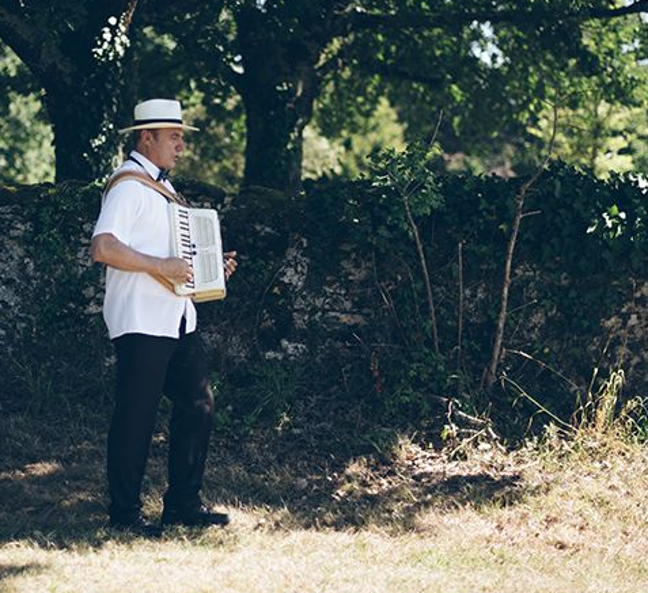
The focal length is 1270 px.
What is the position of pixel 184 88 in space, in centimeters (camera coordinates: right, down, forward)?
(-222, -330, 2011)

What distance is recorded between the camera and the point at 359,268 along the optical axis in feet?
33.6

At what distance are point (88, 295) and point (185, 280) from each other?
353cm

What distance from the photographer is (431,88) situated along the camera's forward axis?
18918 millimetres

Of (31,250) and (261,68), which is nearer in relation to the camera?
(31,250)

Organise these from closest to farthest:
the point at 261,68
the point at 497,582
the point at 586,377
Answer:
the point at 497,582, the point at 586,377, the point at 261,68

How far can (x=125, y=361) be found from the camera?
7.21 m

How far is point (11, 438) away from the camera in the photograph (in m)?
9.28

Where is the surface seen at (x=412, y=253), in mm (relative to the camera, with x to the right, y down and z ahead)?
(706, -348, 10166)

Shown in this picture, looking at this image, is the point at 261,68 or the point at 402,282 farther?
the point at 261,68

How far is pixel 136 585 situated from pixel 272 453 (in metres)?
3.04

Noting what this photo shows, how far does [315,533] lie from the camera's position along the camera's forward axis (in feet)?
24.7

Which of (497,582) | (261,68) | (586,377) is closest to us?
(497,582)

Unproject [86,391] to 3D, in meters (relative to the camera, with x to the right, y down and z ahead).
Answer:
(-1.88, 0.75, 10.09)

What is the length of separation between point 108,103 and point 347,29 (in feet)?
14.2

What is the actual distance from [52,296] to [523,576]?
504cm

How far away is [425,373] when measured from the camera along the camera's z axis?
988cm

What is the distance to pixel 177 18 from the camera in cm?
1582

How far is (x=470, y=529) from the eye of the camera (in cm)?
779

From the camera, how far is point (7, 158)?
3287cm

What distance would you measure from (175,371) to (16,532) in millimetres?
1265

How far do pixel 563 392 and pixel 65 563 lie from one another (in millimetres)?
4665
